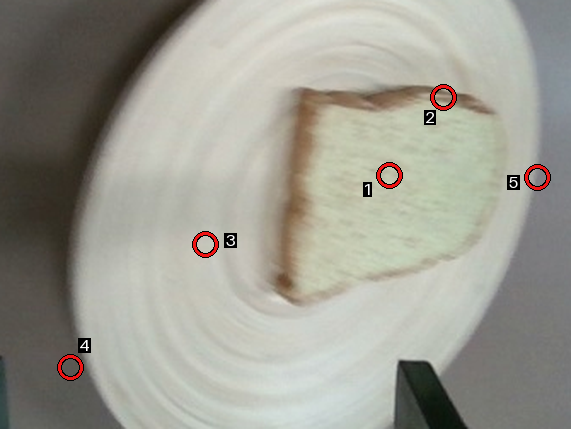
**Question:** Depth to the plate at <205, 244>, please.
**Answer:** 33.2 cm.

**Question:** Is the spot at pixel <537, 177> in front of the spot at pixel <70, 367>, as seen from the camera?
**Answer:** No.

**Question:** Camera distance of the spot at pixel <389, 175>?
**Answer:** 37.3 cm.

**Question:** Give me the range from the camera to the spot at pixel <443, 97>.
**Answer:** 37.3 cm.

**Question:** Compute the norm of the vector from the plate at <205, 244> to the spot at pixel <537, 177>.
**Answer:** 31.4 cm.

